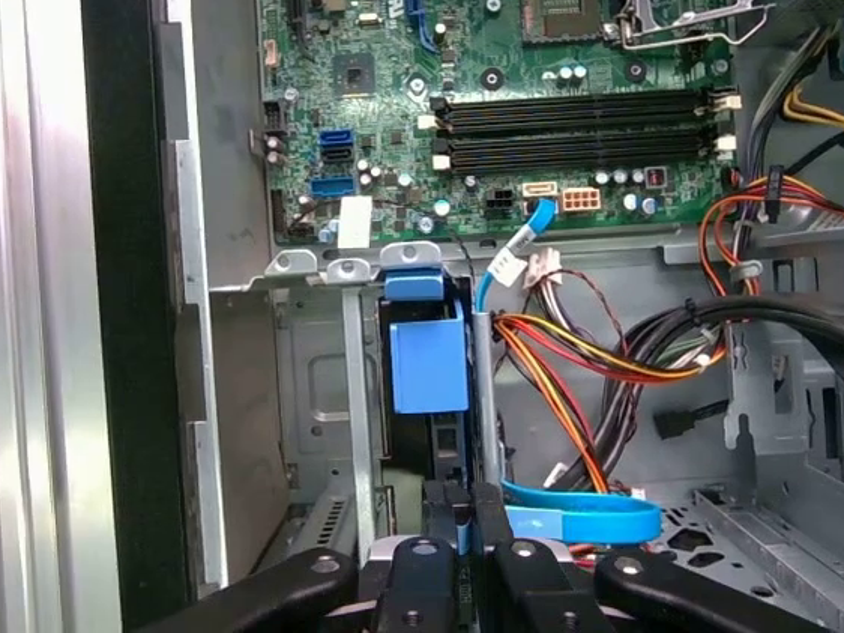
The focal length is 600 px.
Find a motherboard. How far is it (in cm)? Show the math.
Location: (452, 80)
Opposite edges: (262, 77), (730, 77)
Size in pixels = 730 - 262 = 468 px
Real size ≈ 24.4 cm
Distance from the camera = focal length · real size / size in pixels = 600 · 24.4 / 468 = 31.3 cm
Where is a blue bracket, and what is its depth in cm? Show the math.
Location: (430, 366)
Opposite edges: (426, 321), (432, 412)
Size in pixels = √((432 - 426)² + (412 - 321)²) = 91 px
Real size ≈ 2.6 cm
Distance from the camera = focal length · real size / size in pixels = 600 · 2.6 / 91 = 17.1 cm
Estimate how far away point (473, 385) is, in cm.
18.1
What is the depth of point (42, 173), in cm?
33.1
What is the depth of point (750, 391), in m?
0.265
